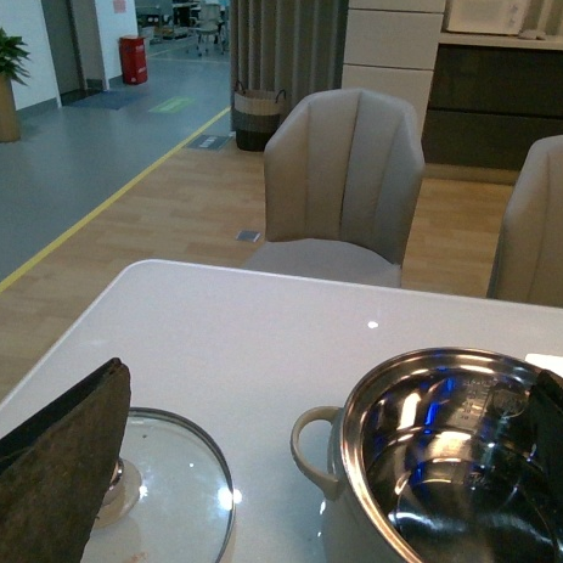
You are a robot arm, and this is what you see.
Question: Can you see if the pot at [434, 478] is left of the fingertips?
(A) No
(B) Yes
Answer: A

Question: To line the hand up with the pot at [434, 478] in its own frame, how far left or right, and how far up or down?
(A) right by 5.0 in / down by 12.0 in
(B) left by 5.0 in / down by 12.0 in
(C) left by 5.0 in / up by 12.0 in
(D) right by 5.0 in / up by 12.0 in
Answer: A

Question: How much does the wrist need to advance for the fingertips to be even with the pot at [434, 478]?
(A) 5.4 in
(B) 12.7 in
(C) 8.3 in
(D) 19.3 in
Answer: C

